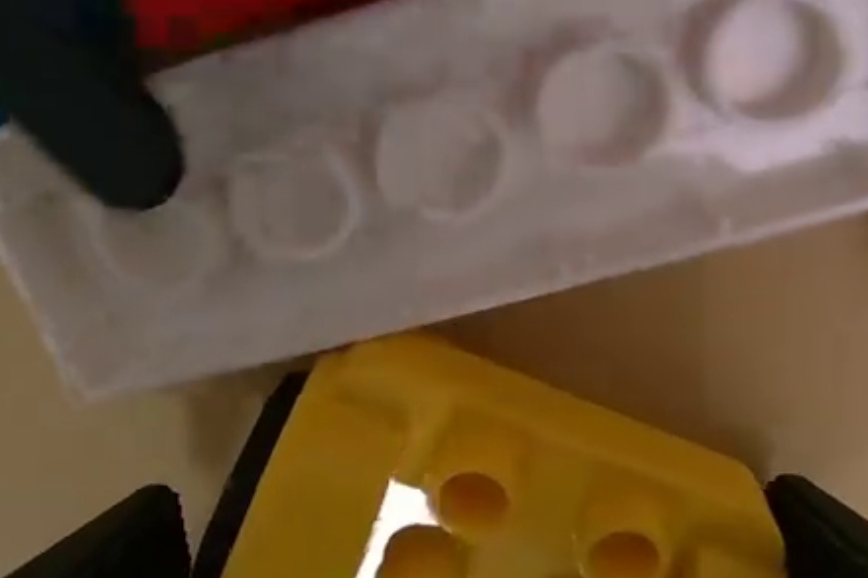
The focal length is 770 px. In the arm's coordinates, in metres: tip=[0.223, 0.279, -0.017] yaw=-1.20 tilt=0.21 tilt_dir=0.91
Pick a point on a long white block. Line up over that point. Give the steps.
Long white block: at (531, 109)
Spot straight below the gripper: (472, 523)
Offset right in the image ~ 0.006 m
Offset up in the image ~ 0.051 m
Image right, in the arm's axes = (cos(yaw), sin(yaw)) = (cos(-1.20), sin(-1.20)) = (0.362, -0.932)
Image up, in the arm's axes = (-sin(yaw), cos(yaw)) = (0.932, 0.362)
Move = offset right * image right + offset up * image up = 0.006 * (0.362, -0.932) + 0.051 * (0.932, 0.362) = (0.050, 0.013) m
New position = tip + move = (0.223, 0.279) + (0.050, 0.013) = (0.273, 0.292) m
Distance to move = sqrt(0.050**2 + 0.013**2) = 0.052 m
Already lined up (within 0.02 m)? 0.052 >= 0.02, so no
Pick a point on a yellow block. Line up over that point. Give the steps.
Yellow block: at (472, 444)
Spot straight below the gripper: (472, 523)
Offset right in the image ~ 0.002 m
Offset up in the image ~ 0.019 m
Image right, in the arm's axes = (cos(yaw), sin(yaw)) = (cos(-1.20), sin(-1.20)) = (0.362, -0.932)
Image up, in the arm's axes = (-sin(yaw), cos(yaw)) = (0.932, 0.362)
Move = offset right * image right + offset up * image up = 0.002 * (0.362, -0.932) + 0.019 * (0.932, 0.362) = (0.018, 0.005) m
New position = tip + move = (0.223, 0.279) + (0.018, 0.005) = (0.241, 0.284) m
Distance to move = sqrt(0.018**2 + 0.005**2) = 0.019 m
Already lined up (within 0.02 m)? 0.019 < 0.02, so yes
